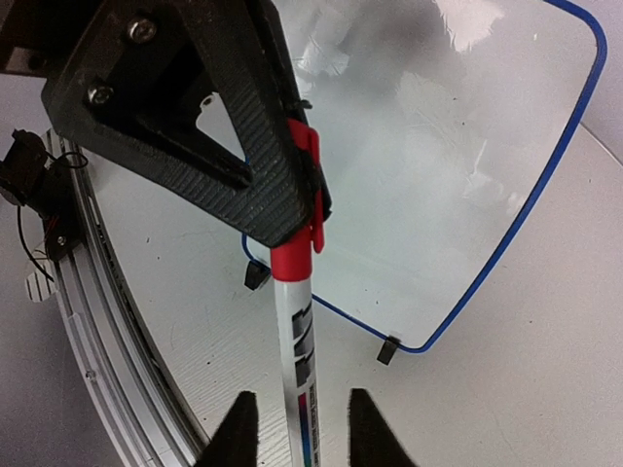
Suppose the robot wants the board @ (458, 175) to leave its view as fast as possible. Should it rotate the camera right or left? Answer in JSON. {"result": "left"}
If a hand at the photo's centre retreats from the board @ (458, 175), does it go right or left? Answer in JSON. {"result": "left"}
